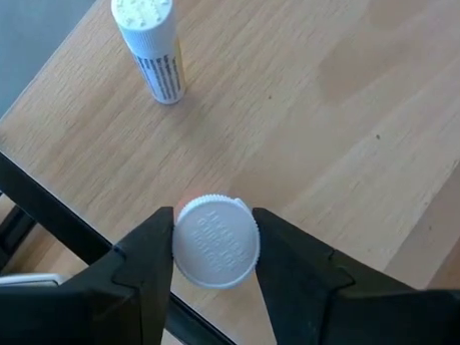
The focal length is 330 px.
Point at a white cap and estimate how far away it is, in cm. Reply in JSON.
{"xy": [213, 242], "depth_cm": 9.2}
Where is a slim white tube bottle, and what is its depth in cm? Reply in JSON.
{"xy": [149, 39], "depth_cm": 9.9}
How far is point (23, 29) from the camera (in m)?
1.254
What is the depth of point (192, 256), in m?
0.092
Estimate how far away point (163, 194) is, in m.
0.159
